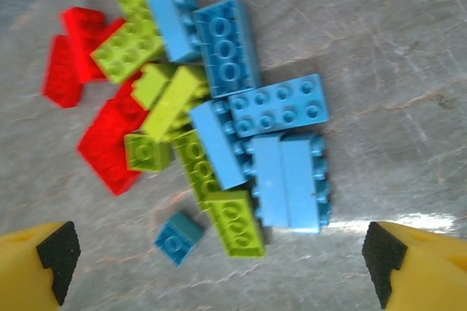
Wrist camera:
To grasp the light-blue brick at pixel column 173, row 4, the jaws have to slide left.
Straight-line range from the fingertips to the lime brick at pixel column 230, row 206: 135 millimetres.
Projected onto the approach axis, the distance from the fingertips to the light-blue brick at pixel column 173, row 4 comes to 163 millimetres.
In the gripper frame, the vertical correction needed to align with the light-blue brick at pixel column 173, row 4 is 51 millimetres up.
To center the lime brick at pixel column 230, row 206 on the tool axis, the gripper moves 8 millimetres right and 83 millimetres down.
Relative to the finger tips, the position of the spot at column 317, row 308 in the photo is lower.
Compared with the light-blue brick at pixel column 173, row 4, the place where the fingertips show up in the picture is lower.
